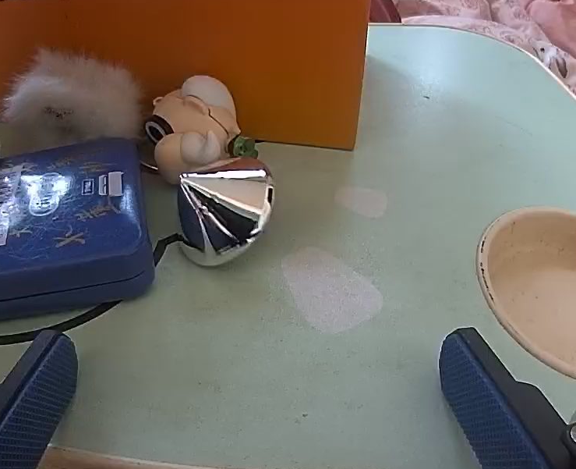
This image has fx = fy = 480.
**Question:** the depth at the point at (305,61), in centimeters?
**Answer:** approx. 18.4 cm

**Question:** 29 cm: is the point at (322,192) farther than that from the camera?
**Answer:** nope

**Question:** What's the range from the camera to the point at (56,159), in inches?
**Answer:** approx. 6.2 in

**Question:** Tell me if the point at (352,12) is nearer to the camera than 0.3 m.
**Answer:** yep

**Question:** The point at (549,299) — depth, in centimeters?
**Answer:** approx. 14.9 cm

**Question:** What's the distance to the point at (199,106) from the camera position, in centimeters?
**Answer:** approx. 17.5 cm

